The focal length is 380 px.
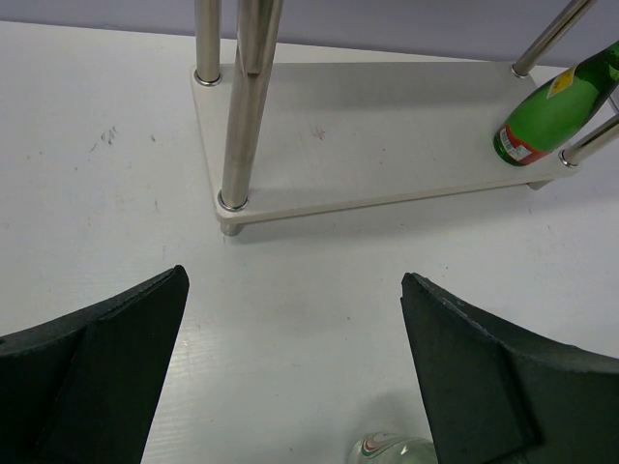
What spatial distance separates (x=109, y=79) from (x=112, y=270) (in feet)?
0.821

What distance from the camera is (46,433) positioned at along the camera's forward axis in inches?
2.82

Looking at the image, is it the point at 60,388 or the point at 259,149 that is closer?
the point at 60,388

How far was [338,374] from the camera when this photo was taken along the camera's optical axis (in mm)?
393

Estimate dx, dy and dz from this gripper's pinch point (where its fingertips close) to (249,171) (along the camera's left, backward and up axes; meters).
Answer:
(0.044, -0.171, 0.071)

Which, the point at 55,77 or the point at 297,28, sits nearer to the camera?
the point at 55,77

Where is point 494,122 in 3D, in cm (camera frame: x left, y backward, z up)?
(-25.2, -50.7, 15.2)

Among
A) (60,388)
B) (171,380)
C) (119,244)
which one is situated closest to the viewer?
(60,388)

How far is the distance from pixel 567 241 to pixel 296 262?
404 mm

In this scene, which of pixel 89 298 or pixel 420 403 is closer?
pixel 89 298

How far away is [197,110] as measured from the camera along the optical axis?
0.405 meters

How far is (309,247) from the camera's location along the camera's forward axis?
0.443 m

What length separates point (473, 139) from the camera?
485mm

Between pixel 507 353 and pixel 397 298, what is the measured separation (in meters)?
0.380

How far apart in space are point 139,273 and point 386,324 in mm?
271

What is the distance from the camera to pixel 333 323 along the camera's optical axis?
0.414 m

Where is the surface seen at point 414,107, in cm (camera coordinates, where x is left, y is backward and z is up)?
(-13.6, -48.2, 16.2)

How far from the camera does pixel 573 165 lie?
51.0cm

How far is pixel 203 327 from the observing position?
14.99 inches

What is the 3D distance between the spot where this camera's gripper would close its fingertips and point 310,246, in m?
0.294

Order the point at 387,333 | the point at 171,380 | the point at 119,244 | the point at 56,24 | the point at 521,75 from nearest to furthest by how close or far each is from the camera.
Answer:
the point at 171,380
the point at 119,244
the point at 387,333
the point at 56,24
the point at 521,75

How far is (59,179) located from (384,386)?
1.356ft

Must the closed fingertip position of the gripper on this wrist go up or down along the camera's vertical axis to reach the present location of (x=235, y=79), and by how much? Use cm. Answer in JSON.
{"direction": "up", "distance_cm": 11.2}

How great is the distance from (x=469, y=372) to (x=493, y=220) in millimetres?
492

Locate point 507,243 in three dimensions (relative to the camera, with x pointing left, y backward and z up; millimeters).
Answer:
(-273, -514, -12)

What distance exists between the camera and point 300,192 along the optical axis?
392 mm

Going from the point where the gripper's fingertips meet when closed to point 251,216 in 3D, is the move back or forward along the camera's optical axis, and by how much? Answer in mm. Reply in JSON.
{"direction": "forward", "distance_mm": 223}
